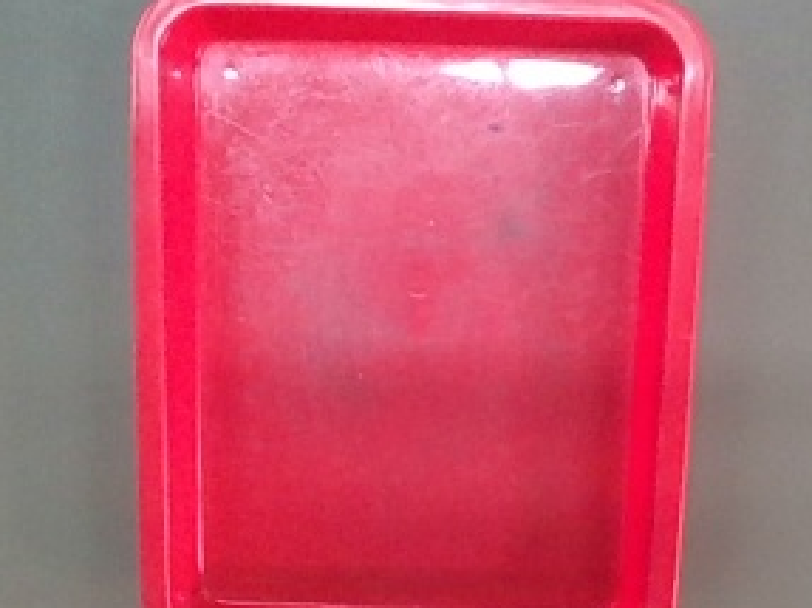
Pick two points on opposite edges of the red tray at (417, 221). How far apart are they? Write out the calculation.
True size: about 26.1 cm
Edge pixels: (141, 322), (692, 336)
Size in pixels = sqrt((692 - 141)^2 + (336 - 322)^2) = 551 px
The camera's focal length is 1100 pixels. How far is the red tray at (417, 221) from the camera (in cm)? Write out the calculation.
Depth = focal length * true size / size in pixels = 1100 * 26.1 / 551 = 52.1 cm
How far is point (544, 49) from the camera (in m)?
0.522
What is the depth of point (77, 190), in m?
0.535
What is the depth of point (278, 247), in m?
0.538
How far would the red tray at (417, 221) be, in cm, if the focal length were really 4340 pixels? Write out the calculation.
Depth = focal length * true size / size in pixels = 4340 * 26.1 / 551 = 205.6 cm
